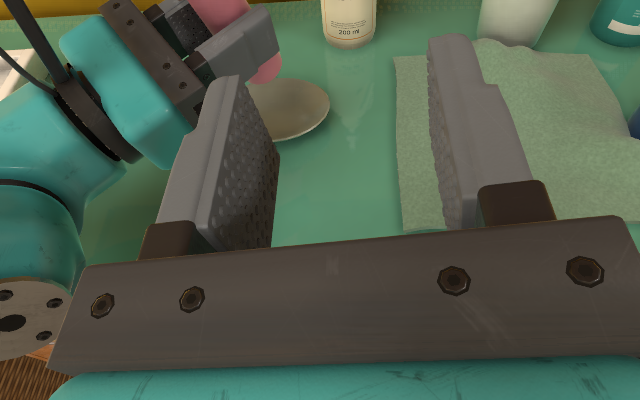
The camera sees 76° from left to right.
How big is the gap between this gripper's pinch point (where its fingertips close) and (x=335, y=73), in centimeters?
30.3

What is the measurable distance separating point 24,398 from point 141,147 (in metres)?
0.750

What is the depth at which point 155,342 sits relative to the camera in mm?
67

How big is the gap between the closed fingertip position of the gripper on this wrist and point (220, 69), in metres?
0.158

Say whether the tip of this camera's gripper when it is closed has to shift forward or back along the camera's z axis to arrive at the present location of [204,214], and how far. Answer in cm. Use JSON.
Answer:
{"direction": "back", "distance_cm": 3.7}

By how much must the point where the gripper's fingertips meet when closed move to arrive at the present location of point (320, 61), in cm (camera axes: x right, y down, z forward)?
(-0.7, -11.5, 29.8)

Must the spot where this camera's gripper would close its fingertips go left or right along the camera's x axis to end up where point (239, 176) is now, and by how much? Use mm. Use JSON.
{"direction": "left", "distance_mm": 28}

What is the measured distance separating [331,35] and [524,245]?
0.402 m

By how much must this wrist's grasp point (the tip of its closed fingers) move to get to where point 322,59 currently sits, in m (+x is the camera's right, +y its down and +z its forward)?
(-0.004, -0.117, 0.300)

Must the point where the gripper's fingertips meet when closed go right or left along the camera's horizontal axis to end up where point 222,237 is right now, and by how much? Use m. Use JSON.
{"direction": "left", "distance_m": 0.030}

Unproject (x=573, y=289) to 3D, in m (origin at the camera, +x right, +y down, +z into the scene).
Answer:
(0.035, 0.012, 0.057)

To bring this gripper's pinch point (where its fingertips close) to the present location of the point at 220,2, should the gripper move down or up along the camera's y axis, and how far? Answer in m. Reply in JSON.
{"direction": "up", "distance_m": 0.086}

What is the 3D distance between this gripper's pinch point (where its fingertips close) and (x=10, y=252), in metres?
0.162

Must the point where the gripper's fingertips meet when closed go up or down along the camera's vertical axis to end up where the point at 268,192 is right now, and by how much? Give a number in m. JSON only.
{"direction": "down", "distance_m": 0.027}

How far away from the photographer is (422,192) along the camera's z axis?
326mm

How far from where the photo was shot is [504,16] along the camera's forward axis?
374 mm

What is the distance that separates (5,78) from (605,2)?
607mm

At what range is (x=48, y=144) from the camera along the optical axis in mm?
226

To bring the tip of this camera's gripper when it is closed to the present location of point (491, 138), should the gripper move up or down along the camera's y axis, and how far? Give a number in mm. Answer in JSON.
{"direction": "down", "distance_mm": 17}

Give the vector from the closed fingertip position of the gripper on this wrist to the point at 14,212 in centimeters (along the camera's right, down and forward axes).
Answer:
(-14.9, 3.5, 6.3)
